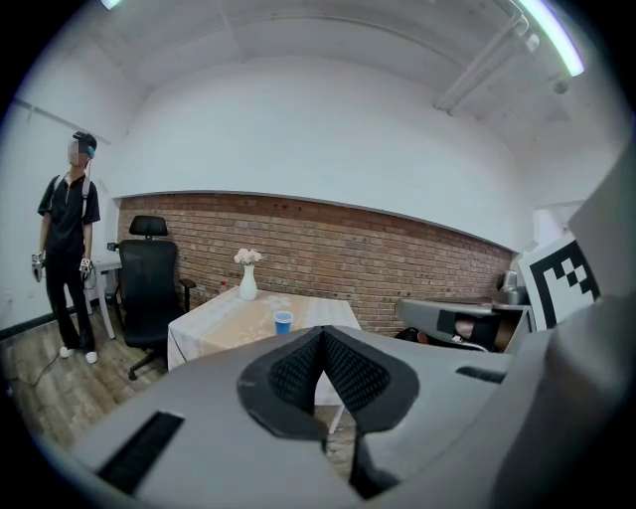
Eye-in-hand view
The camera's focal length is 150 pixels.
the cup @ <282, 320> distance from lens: 51.9 cm
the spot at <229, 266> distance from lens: 114.0 cm
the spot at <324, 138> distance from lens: 95.5 cm
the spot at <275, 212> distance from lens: 112.7 cm
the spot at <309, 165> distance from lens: 97.1 cm
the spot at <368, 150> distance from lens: 97.4 cm
